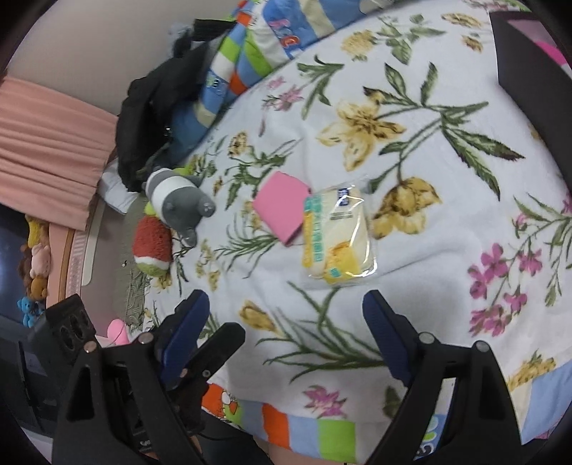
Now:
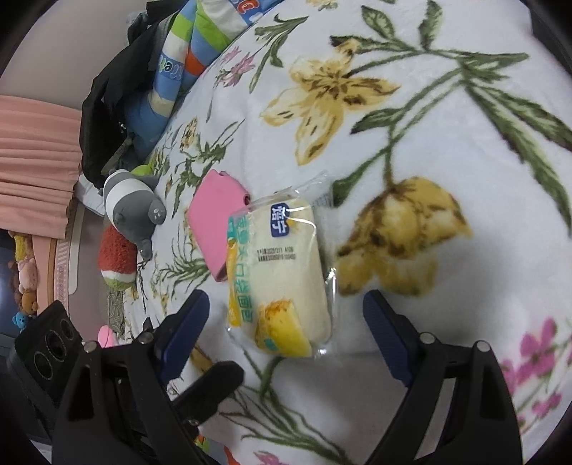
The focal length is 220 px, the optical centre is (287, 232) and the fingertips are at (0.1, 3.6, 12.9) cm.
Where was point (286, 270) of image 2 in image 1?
[347, 224]
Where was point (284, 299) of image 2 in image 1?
[345, 240]
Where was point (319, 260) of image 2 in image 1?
[364, 219]
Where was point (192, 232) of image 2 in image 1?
[257, 216]
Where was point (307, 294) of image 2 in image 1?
[359, 236]
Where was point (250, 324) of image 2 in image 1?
[320, 262]
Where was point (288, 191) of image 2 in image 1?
[342, 185]
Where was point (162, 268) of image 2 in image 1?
[216, 249]
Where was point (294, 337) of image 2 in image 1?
[352, 263]
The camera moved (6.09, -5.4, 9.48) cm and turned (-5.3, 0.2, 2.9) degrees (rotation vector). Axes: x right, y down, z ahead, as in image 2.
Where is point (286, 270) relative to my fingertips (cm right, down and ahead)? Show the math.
In image 1: (347, 224)
Lens distortion: small
Without the rotation = (347, 224) rotated by (5.3, -0.2, -2.9) degrees = (346, 200)
Disparity in y = 200 - 270 = -70 px
Pixels from centre = 200 - 232 = -32 px
Depth = (focal length × move down - pixels from centre × move ahead) / disparity = (220 × (-5.4) - (-32) × 9.48) / (-70) = (-1188 - (-303.36)) / (-70) = -884.64 / (-70) = 12.6 cm
Right of the camera = (x - centre x) × depth / focal length = (286 - 287) × 12.6 / 220 = -0.1 cm
Down from the camera = (y - centre y) × depth / focal length = (270 - 232) × 12.6 / 220 = 2.2 cm
Offset = (right, down, depth) - fingertips = (-0.1, 2.2, 12.6) - (0.1, 3.6, 12.9) = (-0.2, -1.4, -0.3) cm
Between the fingers? maybe
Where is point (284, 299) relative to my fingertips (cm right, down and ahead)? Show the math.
In image 1: (345, 240)
Lens distortion: small
Without the rotation = (345, 240) rotated by (5.3, -0.2, -2.9) degrees = (344, 217)
Disparity in y = 217 - 299 = -82 px
Pixels from centre = 217 - 232 = -15 px
Depth = (focal length × move down - pixels from centre × move ahead) / disparity = (220 × (-5.4) - (-15) × 9.48) / (-82) = (-1188 - (-142.2)) / (-82) = -1045.8 / (-82) = 12.8 cm
Right of the camera = (x - centre x) × depth / focal length = (284 - 287) × 12.8 / 220 = -0.2 cm
Down from the camera = (y - centre y) × depth / focal length = (299 - 232) × 12.8 / 220 = 3.9 cm
Offset = (right, down, depth) - fingertips = (-0.2, 3.9, 12.8) - (0.1, 3.6, 12.9) = (-0.3, 0.3, -0.1) cm
Between the fingers? yes
